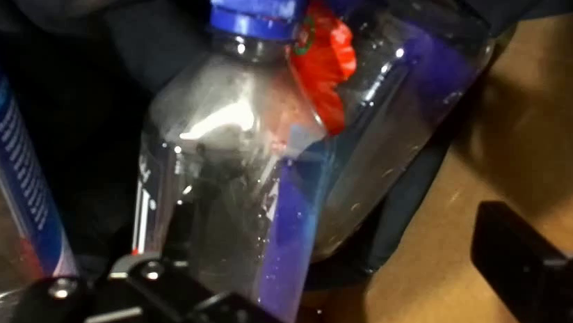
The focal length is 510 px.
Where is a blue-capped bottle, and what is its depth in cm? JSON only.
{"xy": [234, 153], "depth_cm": 16.1}
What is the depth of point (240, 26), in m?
0.16
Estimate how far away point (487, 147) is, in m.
0.23
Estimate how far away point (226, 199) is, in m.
0.17
